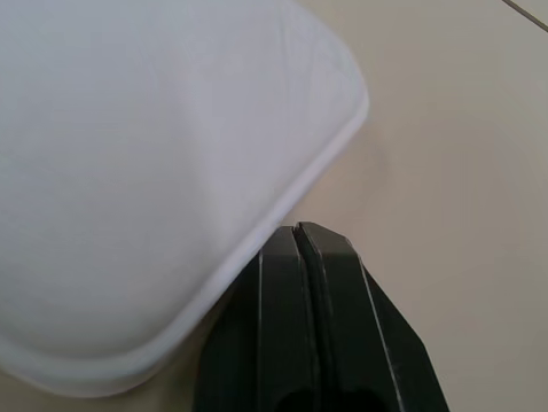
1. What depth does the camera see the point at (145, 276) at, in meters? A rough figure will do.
0.07 m
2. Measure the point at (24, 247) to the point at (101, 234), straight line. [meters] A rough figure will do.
0.01 m
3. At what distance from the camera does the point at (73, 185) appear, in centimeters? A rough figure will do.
7 cm
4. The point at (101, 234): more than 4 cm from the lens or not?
yes
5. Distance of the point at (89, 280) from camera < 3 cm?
no
